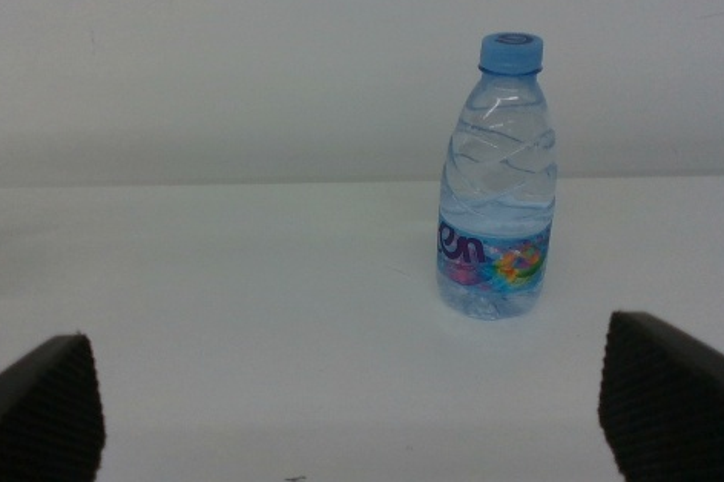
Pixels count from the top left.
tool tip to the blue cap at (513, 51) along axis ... 0.262m.
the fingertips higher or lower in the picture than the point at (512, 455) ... Higher.
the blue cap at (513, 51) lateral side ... Right.
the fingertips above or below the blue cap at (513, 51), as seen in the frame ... Below.
